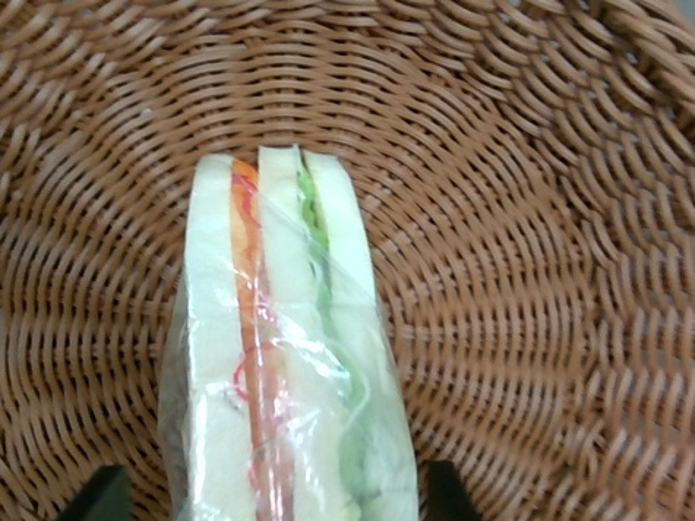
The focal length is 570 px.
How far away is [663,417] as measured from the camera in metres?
0.187

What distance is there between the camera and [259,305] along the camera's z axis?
0.442ft

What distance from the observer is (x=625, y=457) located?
0.637ft

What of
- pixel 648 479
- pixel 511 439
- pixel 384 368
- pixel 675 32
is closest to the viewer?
pixel 384 368

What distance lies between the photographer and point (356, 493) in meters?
0.117

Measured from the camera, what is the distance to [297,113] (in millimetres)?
197

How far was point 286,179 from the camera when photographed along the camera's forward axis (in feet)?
0.538

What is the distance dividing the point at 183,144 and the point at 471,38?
10.4cm

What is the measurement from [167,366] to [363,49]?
0.415ft

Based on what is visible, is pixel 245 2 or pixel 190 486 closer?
pixel 190 486

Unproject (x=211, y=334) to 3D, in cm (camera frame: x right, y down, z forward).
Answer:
(-3.2, 1.7, 13.0)

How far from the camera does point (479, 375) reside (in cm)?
20.8

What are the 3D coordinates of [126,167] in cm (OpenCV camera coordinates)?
(-7.7, -3.2, 19.4)

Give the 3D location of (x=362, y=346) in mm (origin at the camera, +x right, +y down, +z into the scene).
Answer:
(3, 21, 138)

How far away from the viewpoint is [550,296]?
0.206 meters

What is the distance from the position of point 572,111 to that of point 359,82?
7.2cm

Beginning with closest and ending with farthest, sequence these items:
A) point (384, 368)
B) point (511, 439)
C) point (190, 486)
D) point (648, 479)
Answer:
point (190, 486) → point (384, 368) → point (648, 479) → point (511, 439)

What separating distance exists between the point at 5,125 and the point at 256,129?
0.274ft

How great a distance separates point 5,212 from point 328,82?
0.125 m

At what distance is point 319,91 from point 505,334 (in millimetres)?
108

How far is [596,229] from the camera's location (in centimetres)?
20.3

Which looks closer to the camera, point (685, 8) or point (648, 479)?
point (648, 479)

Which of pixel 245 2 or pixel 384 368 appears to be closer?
pixel 384 368
